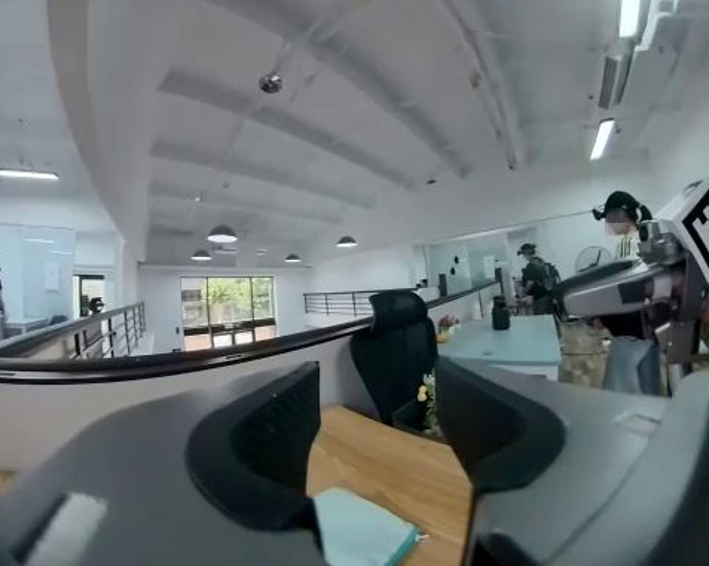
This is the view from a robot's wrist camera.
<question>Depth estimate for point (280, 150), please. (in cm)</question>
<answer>349.5</answer>
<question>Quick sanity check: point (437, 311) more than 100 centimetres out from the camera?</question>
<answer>yes</answer>
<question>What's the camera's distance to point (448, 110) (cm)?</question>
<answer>252.7</answer>
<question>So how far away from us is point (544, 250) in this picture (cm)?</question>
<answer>348.8</answer>
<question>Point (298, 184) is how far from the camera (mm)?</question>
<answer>4536</answer>
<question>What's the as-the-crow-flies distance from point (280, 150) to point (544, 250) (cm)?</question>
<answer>540.5</answer>
